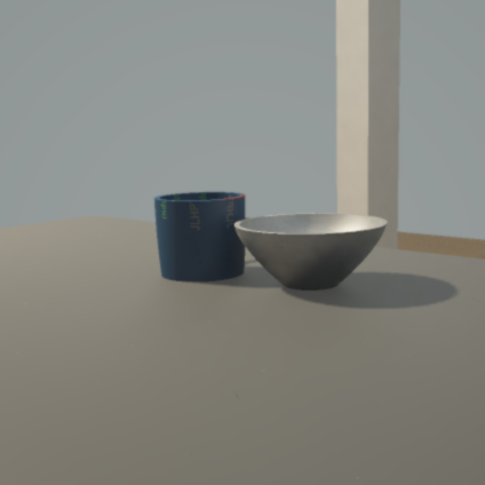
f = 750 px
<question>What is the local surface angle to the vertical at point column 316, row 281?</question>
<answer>46 deg</answer>
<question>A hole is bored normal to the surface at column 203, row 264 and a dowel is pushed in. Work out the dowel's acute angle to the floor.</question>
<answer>4 deg</answer>
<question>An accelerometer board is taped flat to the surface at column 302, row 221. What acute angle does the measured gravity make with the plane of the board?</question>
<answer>22 deg</answer>
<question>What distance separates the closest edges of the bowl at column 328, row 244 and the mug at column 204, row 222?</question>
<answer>0.9 cm</answer>
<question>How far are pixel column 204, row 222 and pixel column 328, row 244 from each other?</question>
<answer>13.4 cm</answer>
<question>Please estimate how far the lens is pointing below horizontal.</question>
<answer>9 deg</answer>
